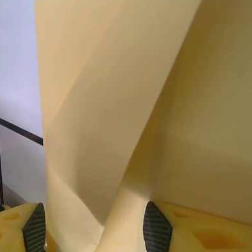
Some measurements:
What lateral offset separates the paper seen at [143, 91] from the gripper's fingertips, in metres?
right by 0.015 m
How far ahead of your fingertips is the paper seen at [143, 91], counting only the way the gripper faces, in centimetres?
0.9 cm
